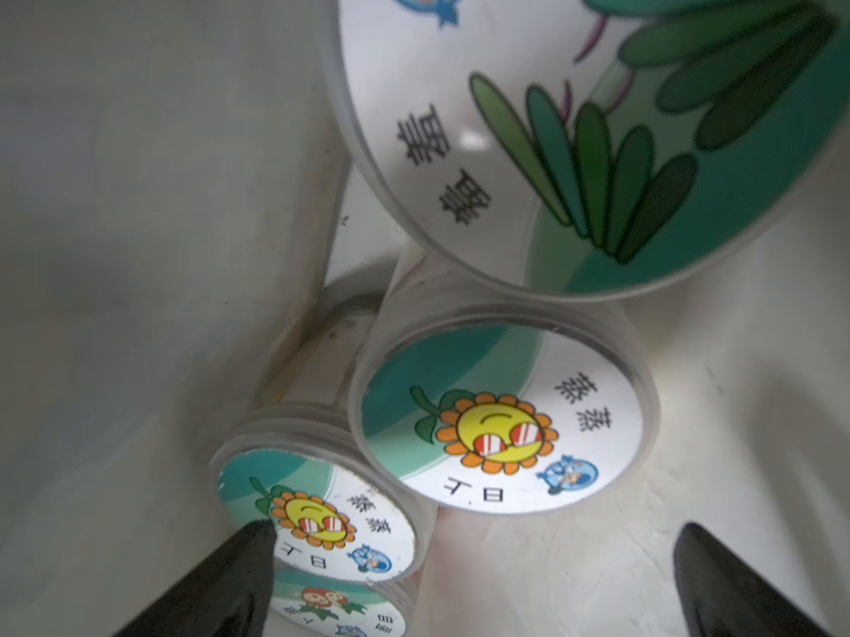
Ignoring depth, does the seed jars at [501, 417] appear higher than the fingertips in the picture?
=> Yes.
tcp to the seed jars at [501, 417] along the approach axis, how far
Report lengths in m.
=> About 0.020 meters.
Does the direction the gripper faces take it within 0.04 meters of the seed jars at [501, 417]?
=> Yes.
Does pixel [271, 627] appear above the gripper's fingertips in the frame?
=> No.
